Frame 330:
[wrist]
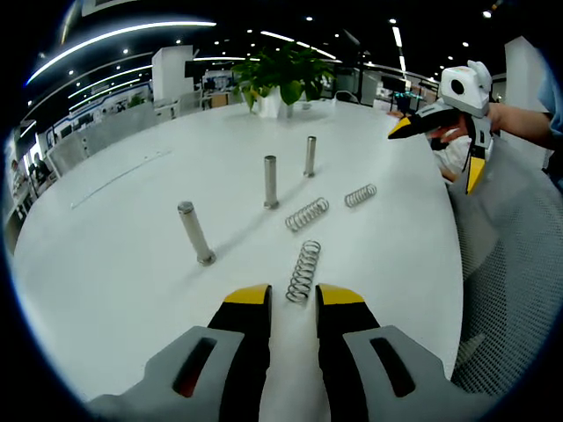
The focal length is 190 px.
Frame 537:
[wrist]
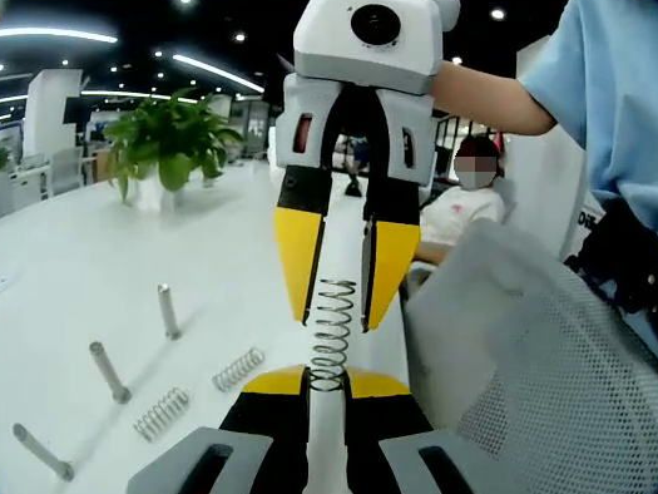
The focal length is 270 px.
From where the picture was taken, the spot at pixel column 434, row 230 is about 97 cm away.
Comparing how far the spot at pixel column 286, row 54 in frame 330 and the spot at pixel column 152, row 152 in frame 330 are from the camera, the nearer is the spot at pixel column 152, row 152 in frame 330.
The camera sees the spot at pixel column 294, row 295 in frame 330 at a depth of 13 cm.
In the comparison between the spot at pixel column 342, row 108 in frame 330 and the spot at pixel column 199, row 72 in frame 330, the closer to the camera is the spot at pixel column 342, row 108 in frame 330.
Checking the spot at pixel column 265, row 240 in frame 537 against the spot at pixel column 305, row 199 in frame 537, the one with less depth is the spot at pixel column 305, row 199 in frame 537.
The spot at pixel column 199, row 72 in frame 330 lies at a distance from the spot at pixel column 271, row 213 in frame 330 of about 432 cm.
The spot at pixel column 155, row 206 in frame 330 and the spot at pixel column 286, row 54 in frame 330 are 58 cm apart.
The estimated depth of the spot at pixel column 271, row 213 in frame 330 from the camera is 20 cm.
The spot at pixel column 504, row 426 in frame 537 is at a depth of 14 cm.
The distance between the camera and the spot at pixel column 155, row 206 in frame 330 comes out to 21 cm.
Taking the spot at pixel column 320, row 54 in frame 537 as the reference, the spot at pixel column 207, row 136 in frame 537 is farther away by 42 cm.
